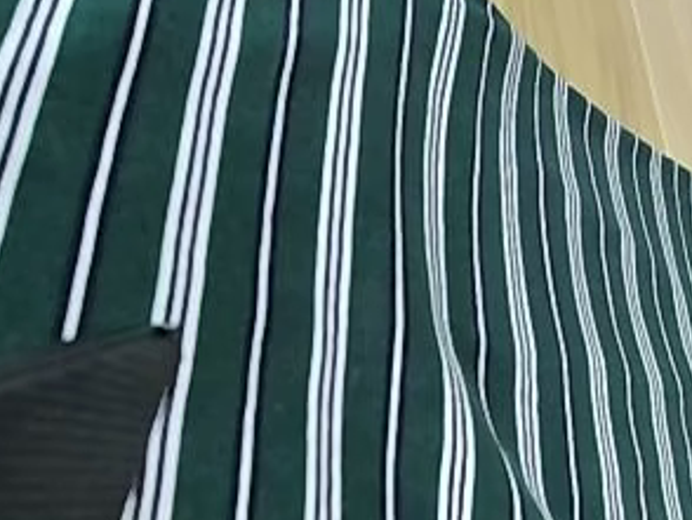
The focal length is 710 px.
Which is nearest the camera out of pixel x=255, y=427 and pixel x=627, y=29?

pixel x=255, y=427

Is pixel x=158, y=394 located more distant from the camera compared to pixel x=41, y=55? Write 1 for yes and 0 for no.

0

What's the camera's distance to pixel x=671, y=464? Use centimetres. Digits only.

25.9

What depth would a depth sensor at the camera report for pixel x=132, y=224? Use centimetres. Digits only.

15.7

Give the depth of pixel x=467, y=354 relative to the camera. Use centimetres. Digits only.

20.8

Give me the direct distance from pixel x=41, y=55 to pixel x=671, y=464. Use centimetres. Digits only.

24.3

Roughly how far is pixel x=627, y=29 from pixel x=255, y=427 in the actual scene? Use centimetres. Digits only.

32.0

